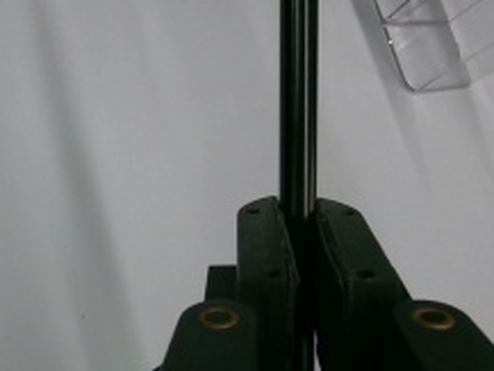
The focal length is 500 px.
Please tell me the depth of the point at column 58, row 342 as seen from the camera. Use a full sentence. The point at column 58, row 342 is at a depth of 0.161 m.
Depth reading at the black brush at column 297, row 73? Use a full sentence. The range from the camera to the black brush at column 297, row 73 is 0.084 m.
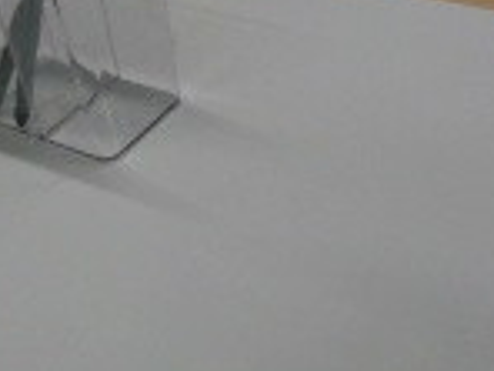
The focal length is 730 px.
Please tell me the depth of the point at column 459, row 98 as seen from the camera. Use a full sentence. In camera coordinates, the point at column 459, row 98 has a depth of 0.347 m.
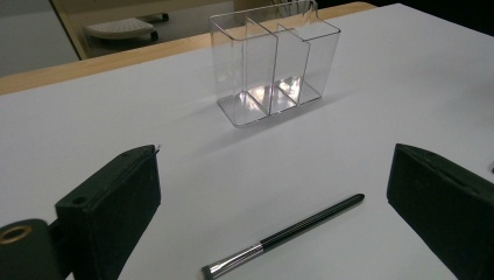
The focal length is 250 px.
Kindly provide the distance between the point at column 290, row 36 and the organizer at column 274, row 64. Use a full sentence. Measured point to point, the point at column 290, row 36 and the organizer at column 274, row 64 are 0.029 m apart.
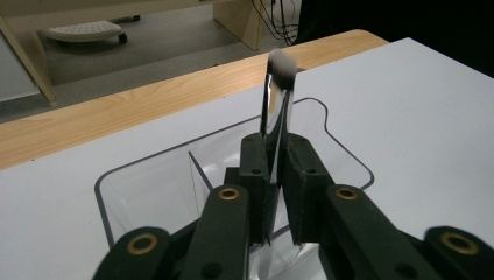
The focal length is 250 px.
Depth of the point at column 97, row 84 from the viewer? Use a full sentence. In camera coordinates, the point at column 97, row 84 has a depth of 1.299 m.
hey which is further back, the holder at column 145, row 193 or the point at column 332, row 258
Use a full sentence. Given the holder at column 145, row 193 and the point at column 332, row 258, the farther one from the lens is the holder at column 145, row 193.
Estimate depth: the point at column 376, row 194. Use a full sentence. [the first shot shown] From the lens, the point at column 376, row 194 is about 0.243 m away.
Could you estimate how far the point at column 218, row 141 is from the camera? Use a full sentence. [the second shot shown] Measured from the camera, the point at column 218, row 141 is 0.336 m away.
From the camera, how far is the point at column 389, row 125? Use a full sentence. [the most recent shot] The distance between the lens and the point at column 389, row 125 is 0.299 m.
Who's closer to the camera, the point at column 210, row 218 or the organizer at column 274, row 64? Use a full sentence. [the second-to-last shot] Looking at the point at column 210, row 218 and the organizer at column 274, row 64, what sits nearer the lens is the point at column 210, row 218.
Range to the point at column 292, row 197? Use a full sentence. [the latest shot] The point at column 292, row 197 appears at a camera distance of 0.084 m.
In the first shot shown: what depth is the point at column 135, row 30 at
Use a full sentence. From the lens, the point at column 135, row 30 is about 0.209 m away.
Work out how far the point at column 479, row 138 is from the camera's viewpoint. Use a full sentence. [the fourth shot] The range from the camera to the point at column 479, row 138 is 0.295 m.
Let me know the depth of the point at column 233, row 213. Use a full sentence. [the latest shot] The range from the camera to the point at column 233, row 213 is 0.063 m.
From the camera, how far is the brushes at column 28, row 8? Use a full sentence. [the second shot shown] Measured from the camera, the brushes at column 28, row 8 is 0.288 m away.
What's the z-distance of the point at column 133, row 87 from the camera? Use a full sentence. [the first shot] In camera coordinates, the point at column 133, row 87 has a depth of 0.201 m.
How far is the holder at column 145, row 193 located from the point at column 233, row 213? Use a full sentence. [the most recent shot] The actual distance between the holder at column 145, row 193 and the point at column 233, row 213 is close to 0.075 m.
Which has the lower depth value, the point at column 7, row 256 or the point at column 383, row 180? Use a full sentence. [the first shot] Looking at the point at column 7, row 256 and the point at column 383, row 180, what sits nearer the lens is the point at column 7, row 256.
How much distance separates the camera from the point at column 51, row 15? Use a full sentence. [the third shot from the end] Measured from the camera, the point at column 51, row 15 is 0.282 m away.
